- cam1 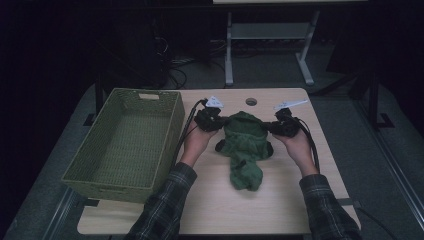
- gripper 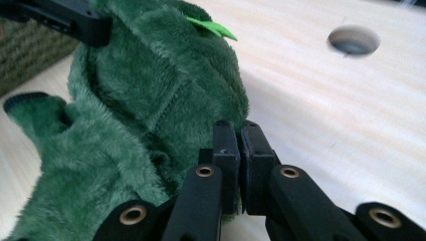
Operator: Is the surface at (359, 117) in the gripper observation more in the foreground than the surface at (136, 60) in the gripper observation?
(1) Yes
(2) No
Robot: (2)
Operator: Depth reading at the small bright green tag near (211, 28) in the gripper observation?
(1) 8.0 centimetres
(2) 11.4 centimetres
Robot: (2)
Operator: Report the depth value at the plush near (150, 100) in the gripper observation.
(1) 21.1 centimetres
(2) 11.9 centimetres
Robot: (2)
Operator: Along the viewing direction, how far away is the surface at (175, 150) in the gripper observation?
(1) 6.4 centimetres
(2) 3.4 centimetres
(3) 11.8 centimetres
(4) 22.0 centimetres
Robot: (3)
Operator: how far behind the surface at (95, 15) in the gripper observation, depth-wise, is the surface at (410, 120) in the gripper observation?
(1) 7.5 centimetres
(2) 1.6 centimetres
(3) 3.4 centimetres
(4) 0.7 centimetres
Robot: (1)
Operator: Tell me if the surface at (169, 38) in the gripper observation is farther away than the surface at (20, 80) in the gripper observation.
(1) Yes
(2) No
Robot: (2)
